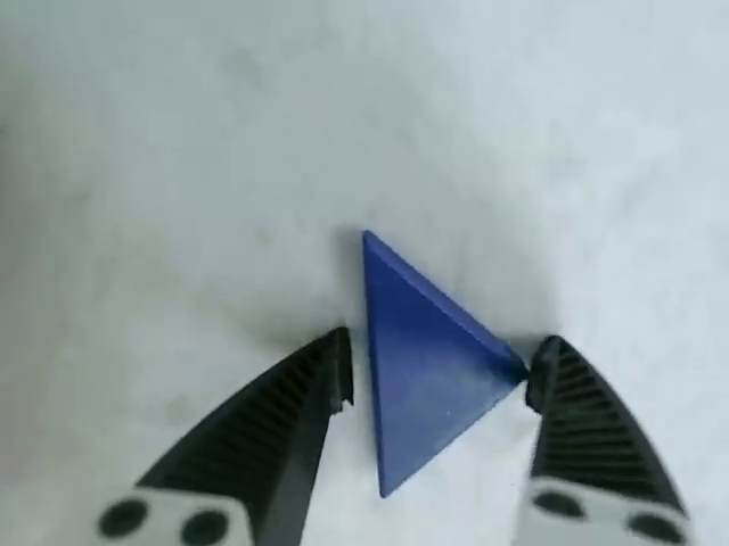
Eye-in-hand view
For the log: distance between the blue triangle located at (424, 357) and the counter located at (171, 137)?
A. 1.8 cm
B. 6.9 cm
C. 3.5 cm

B

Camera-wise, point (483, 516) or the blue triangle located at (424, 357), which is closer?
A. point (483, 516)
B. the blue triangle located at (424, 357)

B

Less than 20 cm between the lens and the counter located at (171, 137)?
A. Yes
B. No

A

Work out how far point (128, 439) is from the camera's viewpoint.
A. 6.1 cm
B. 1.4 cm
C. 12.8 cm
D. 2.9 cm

C

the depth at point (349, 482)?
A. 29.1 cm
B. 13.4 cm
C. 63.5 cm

B

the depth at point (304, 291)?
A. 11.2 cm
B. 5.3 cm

A

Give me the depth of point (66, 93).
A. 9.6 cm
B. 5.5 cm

A

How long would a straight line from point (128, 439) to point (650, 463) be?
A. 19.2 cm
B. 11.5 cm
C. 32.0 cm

B

